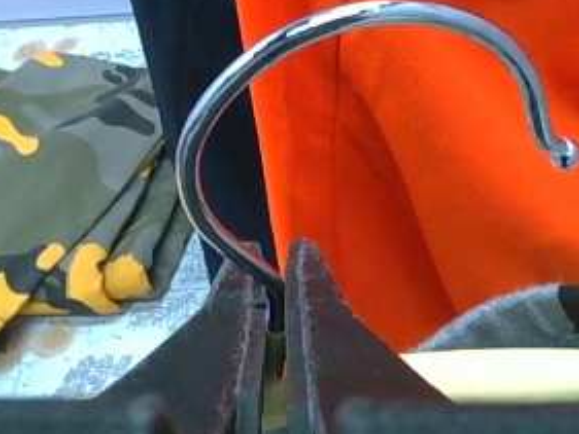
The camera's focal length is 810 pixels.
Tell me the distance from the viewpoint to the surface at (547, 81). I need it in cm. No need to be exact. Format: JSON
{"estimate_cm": 29}
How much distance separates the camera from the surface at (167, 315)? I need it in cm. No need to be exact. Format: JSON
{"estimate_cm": 56}
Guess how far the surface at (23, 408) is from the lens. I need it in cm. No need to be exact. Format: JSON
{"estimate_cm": 4}
